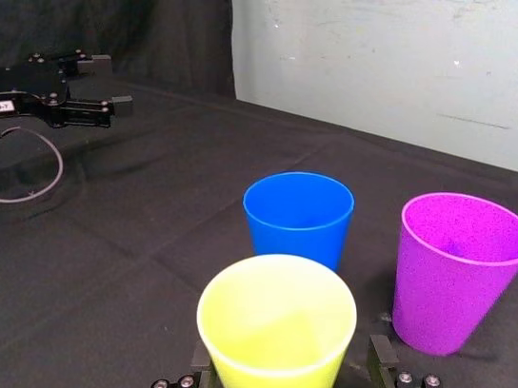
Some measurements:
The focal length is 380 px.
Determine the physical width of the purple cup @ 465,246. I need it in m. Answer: 0.059 m
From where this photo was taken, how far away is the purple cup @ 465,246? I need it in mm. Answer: 228 mm
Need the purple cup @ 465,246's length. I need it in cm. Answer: 9.2 cm
